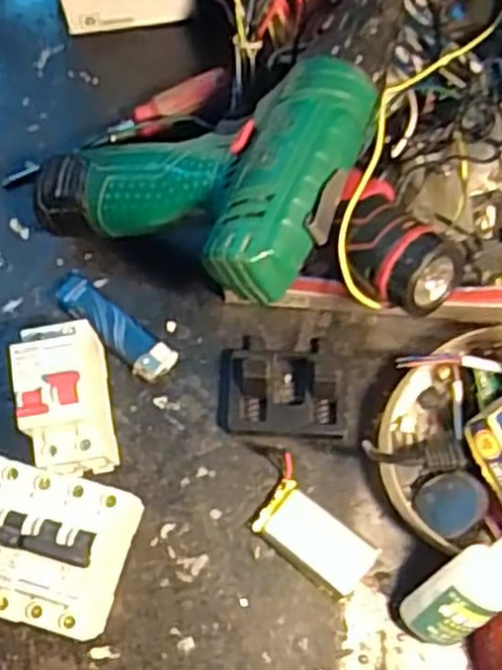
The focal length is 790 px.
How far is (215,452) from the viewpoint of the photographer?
45.6cm

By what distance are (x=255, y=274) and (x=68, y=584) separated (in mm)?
173

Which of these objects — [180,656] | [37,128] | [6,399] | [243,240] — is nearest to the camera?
[243,240]

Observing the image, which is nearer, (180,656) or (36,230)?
(180,656)

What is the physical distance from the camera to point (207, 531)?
17.32 inches

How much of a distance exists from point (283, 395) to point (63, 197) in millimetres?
169

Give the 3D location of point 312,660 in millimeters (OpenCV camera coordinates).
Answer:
(34, 179, 418)

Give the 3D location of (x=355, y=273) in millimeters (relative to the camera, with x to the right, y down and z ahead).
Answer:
(53, -31, 410)

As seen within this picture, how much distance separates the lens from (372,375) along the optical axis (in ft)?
1.536

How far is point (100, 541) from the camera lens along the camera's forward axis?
0.383 m

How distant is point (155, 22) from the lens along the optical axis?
1.807ft

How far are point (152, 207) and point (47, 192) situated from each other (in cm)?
7.2

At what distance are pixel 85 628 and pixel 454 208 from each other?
11.90 inches

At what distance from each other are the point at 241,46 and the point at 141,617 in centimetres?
32.8

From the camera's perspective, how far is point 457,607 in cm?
39.0

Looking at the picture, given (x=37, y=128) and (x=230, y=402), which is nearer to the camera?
(x=230, y=402)

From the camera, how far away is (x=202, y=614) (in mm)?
425

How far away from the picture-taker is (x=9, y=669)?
41.8cm

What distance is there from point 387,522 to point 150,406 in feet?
0.503

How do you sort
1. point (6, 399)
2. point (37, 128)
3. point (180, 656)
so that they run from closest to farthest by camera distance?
1. point (180, 656)
2. point (6, 399)
3. point (37, 128)

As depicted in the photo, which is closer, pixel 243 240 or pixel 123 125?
pixel 243 240

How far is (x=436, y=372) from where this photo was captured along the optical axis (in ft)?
1.518

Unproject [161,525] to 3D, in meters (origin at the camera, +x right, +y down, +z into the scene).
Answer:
(-0.051, 0.108, 0.441)
